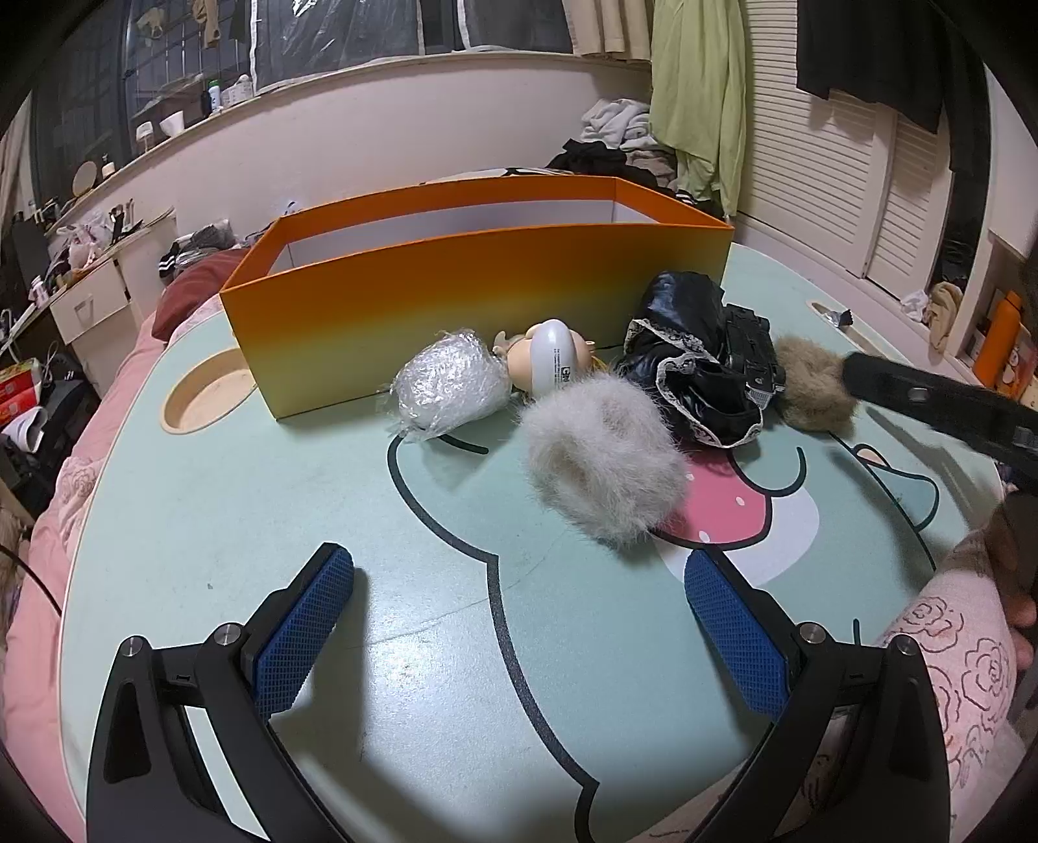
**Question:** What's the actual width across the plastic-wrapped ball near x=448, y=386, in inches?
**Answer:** Around 1.6 in across.

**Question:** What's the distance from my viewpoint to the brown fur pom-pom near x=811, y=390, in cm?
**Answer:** 14.1 cm.

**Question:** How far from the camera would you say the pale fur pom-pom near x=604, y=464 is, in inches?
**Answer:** Close to 4.0 in.

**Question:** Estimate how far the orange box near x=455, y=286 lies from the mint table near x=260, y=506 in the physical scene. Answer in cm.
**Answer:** Around 11.2 cm, point to point.

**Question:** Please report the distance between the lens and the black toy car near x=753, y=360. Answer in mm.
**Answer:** Looks like 157 mm.

